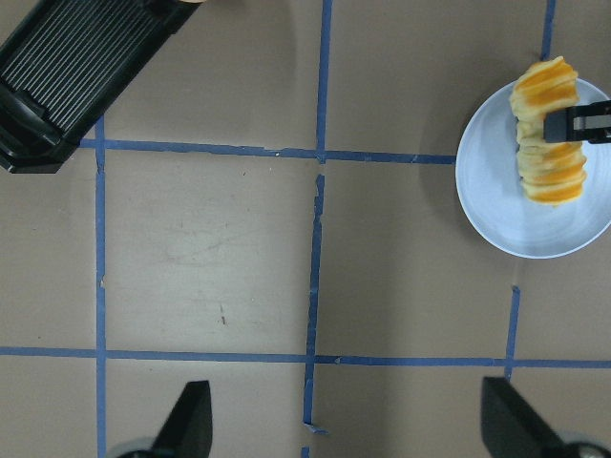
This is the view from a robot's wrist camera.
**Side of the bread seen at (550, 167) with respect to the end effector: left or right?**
right

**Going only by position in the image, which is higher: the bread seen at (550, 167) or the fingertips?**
the bread seen at (550, 167)

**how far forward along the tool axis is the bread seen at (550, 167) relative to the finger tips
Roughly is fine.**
around 0.30 m

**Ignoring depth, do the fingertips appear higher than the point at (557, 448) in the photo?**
yes

